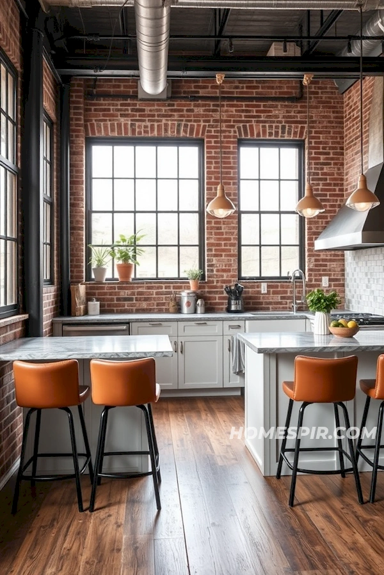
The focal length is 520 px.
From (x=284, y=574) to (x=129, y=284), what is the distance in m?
4.47

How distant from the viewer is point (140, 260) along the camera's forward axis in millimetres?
6672

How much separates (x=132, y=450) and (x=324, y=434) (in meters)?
1.41

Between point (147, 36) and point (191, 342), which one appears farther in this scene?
point (191, 342)

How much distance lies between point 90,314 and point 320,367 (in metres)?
3.59

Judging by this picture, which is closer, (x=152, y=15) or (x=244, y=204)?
(x=152, y=15)

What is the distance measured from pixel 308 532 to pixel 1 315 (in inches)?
102

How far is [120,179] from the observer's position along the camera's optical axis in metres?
6.64

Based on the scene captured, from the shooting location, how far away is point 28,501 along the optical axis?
337 centimetres

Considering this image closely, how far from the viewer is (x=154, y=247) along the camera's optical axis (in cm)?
669

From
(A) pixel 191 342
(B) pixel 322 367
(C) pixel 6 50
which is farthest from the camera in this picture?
(A) pixel 191 342

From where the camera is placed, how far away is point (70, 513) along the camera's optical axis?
3.17 m

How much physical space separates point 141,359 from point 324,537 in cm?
149

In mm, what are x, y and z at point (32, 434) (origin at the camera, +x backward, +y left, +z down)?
(-3834, 1183, 1093)

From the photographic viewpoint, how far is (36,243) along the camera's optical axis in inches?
175

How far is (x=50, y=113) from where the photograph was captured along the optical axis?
225 inches

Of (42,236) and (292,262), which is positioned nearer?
(42,236)

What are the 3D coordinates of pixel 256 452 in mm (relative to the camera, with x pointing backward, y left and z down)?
(-3988, -501, 1270)

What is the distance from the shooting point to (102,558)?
8.66 feet

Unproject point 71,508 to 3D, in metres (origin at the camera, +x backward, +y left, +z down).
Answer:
(-3.26, 0.76, 1.39)

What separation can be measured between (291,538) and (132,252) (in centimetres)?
437

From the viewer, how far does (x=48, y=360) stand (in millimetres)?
3645

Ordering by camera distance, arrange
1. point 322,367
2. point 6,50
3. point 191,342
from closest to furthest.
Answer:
point 322,367
point 6,50
point 191,342
